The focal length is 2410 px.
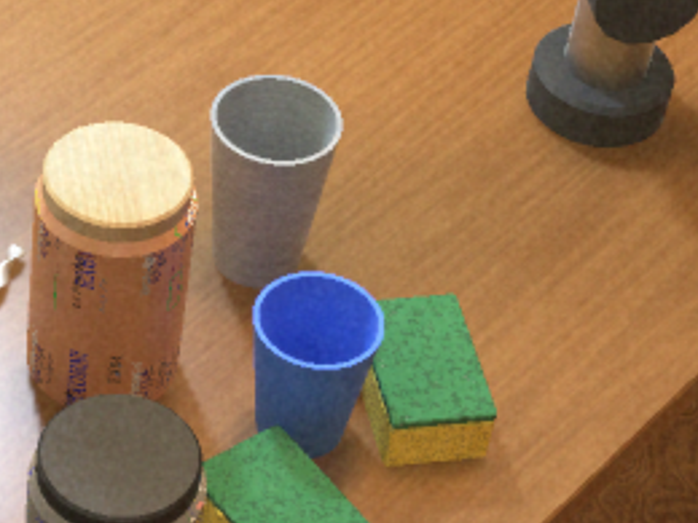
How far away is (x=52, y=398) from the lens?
4.417 feet

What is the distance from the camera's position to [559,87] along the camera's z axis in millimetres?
1545

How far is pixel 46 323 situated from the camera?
130.9 cm

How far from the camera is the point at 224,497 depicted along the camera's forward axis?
127.4 cm

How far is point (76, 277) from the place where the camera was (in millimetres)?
1269
